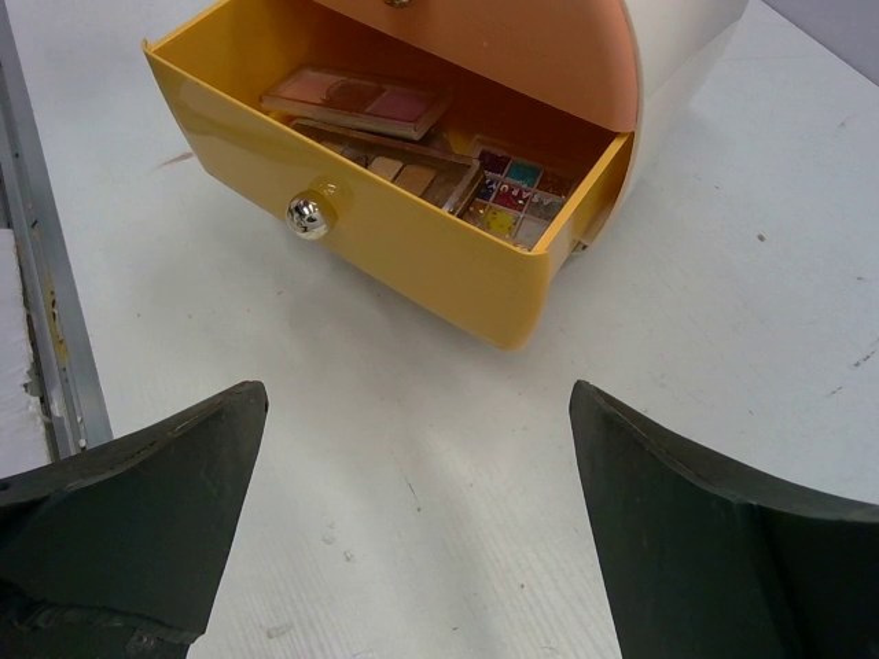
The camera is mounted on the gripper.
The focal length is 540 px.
(1) From fingertips to the pink palette at x=382, y=106, what's the distance?
Solution: 0.213 m.
(2) Say how far the tool tip is from the multicoloured palette at x=523, y=195.
Solution: 0.180 m.
(3) How far the fingers are from the yellow drawer at x=214, y=67?
Solution: 0.240 m.
(4) How far left or right should I steer the arm to line up with the round metal knob at x=309, y=223?
Solution: Left: 0.054 m.
(5) How far from the camera would you say the round metal knob at x=309, y=223 is?
Solution: 0.247 m.
